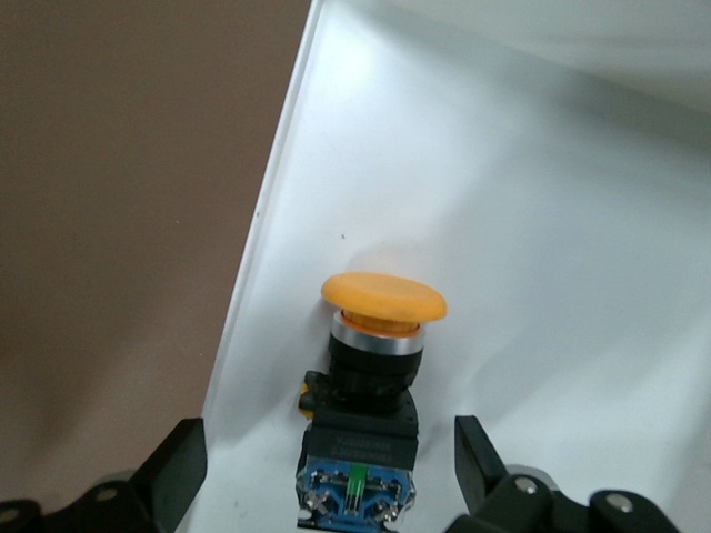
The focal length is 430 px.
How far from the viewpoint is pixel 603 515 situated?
0.092m

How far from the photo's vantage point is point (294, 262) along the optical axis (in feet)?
0.489

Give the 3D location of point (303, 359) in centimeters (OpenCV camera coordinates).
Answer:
(-2.0, 3.3, 15.5)

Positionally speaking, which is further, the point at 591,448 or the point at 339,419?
the point at 591,448

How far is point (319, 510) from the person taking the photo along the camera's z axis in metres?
0.134

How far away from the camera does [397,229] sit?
5.93 inches

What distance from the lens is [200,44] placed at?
33.7cm

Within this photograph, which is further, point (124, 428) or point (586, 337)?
point (124, 428)

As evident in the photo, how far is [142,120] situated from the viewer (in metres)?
0.343

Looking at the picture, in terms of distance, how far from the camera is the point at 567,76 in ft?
0.476

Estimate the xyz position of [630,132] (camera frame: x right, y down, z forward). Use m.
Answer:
(0.095, -0.047, 0.148)

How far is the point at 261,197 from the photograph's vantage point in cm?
14.2

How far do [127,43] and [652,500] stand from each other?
0.435m

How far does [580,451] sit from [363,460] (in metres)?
0.093

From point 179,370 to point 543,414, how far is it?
0.312 m

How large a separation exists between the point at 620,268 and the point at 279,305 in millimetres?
124

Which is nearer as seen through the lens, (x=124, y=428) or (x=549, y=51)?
(x=549, y=51)

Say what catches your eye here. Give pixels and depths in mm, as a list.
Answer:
- button (372, 378): 126 mm
